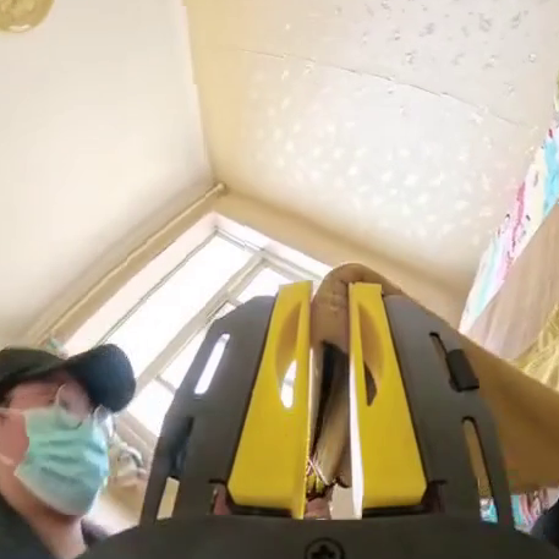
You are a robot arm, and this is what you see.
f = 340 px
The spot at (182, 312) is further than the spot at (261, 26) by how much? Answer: 1.02m
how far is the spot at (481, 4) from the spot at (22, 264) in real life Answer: 3.54m
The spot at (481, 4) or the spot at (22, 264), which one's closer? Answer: The spot at (481, 4)
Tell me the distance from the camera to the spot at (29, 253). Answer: 2.42m
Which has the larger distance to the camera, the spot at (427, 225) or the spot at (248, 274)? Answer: The spot at (248, 274)
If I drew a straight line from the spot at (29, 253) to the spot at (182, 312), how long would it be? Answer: 1.43m
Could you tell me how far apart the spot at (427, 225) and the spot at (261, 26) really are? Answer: 1.85m
